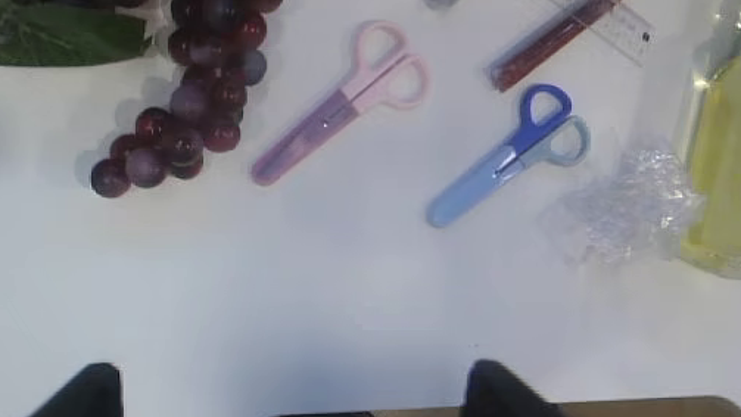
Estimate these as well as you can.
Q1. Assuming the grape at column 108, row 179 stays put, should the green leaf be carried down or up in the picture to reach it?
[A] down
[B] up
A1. [A] down

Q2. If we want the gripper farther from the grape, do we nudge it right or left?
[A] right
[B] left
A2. [A] right

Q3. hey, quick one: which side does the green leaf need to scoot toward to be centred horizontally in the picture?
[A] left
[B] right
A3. [B] right

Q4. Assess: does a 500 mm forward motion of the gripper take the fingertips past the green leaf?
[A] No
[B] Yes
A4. [B] Yes

